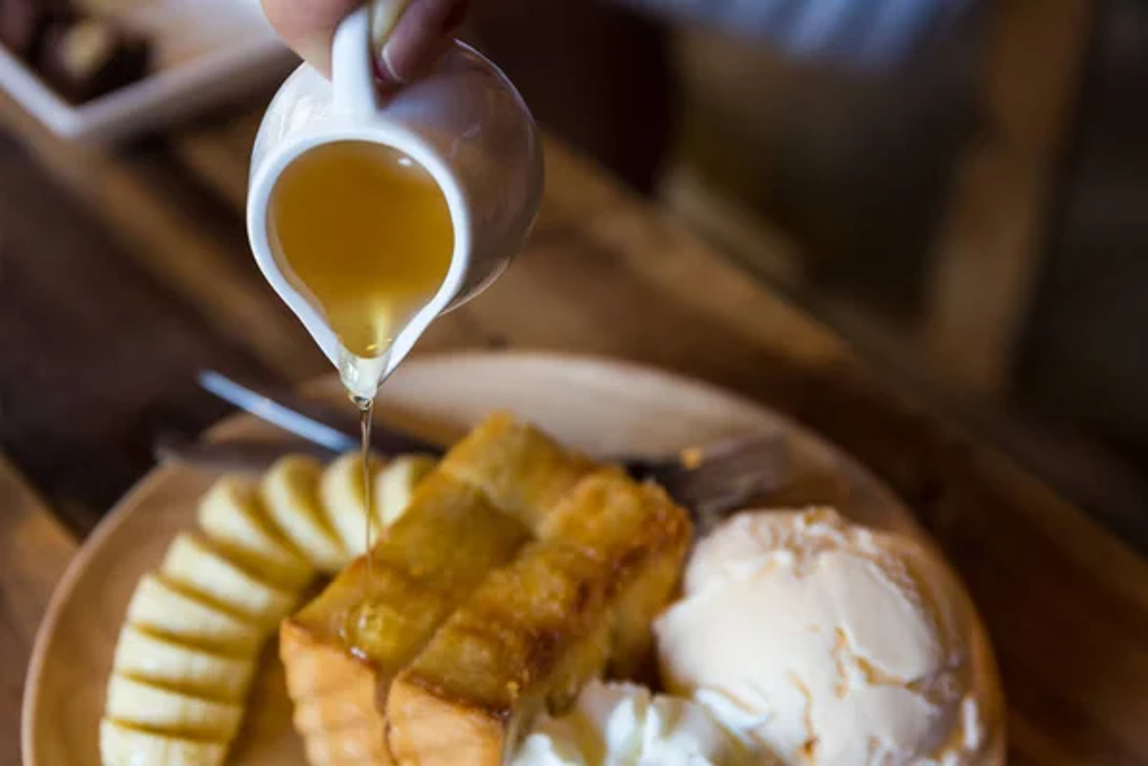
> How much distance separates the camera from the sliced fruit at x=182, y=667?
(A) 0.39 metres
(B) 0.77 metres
(A) 0.39 metres
